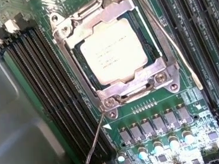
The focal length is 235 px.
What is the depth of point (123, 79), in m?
0.19
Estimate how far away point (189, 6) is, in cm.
16.0
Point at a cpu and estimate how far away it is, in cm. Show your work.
Pixel: (114, 51)
Edges: (99, 27), (129, 79)
Size in the image = √((129 - 99)² + (79 - 27)²) = 60 px
Physical size ≈ 4.7 cm
Distance from the camera = focal length × physical size / size in the image = 235 × 4.7 / 60 = 18.4 cm
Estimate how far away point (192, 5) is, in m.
0.16
